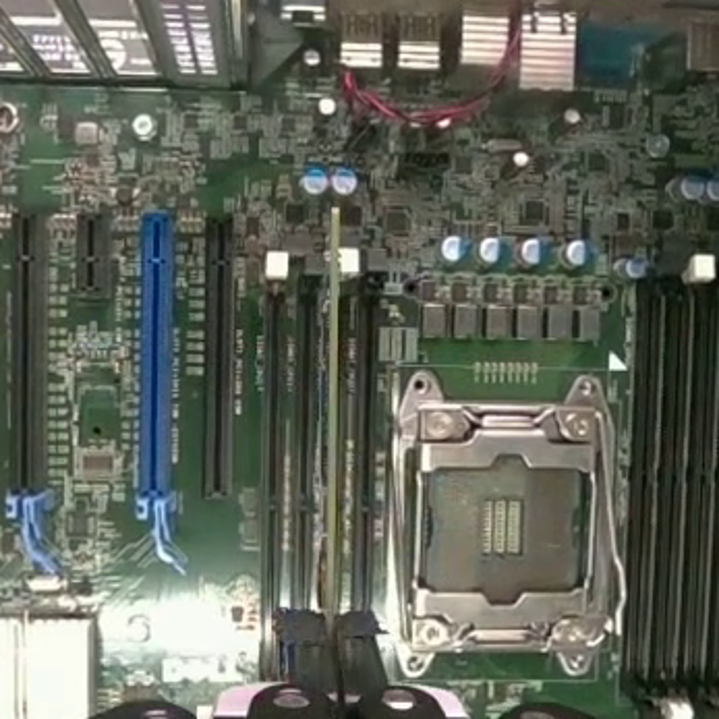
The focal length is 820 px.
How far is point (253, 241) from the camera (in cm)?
26.7
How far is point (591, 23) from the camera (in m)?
0.251
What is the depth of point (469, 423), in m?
0.272
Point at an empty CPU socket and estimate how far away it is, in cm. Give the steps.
Location: (500, 519)
Edges: (504, 650), (510, 403)
Span in pixels = √((510 − 504)² + (650 − 403)²) = 247 px
Physical span ≈ 8.3 cm
Distance = focal length × physical span / span in pixels = 820 × 8.3 / 247 = 27.6 cm
